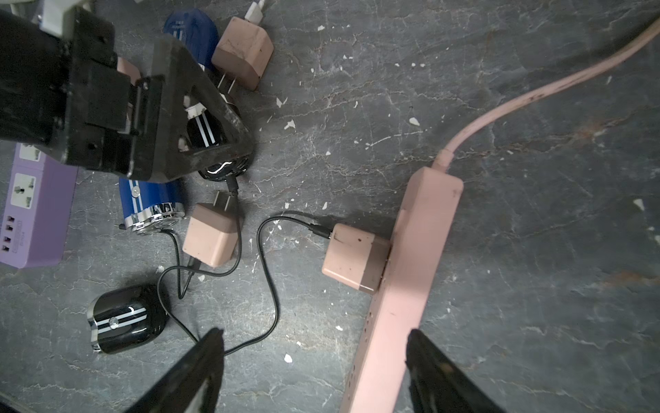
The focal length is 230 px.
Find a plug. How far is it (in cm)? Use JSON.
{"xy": [358, 251], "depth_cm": 17.7}
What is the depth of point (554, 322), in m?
0.172
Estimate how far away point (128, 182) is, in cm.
21.8
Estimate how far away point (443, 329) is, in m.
0.187
